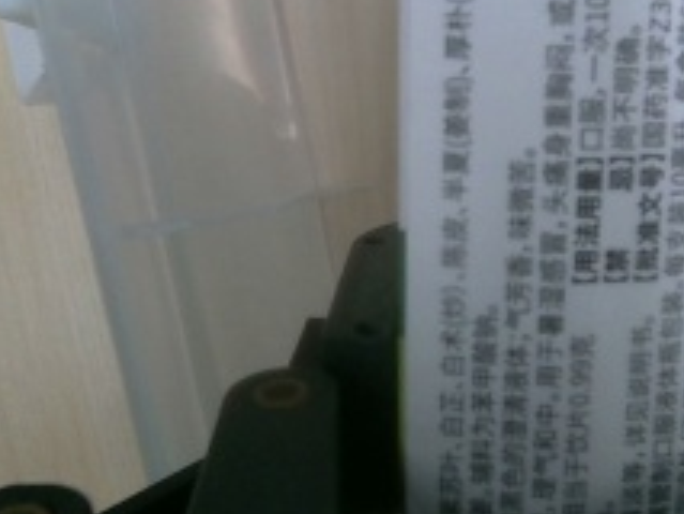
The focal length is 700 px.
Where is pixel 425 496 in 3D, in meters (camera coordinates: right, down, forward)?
(0.008, 0.024, 0.069)

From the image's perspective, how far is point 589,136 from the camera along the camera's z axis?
0.059 meters

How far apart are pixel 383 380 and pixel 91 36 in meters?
0.155

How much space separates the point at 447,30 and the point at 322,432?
4.0cm

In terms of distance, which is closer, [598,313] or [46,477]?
[598,313]

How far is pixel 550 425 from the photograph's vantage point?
0.066 meters

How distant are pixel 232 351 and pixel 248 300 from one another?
1.5cm

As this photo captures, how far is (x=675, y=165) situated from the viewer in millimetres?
59

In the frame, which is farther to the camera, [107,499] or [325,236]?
[107,499]

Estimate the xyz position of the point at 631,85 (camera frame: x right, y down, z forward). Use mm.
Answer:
(25, -15, 58)

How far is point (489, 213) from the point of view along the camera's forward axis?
62mm

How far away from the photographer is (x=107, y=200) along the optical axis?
0.203 m

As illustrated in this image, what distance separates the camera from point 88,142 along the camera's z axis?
20.1cm

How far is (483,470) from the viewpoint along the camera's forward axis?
0.067 metres

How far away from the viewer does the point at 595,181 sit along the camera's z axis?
0.060 m

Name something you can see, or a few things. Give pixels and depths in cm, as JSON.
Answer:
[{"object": "box", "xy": [582, 213], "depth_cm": 6.1}]
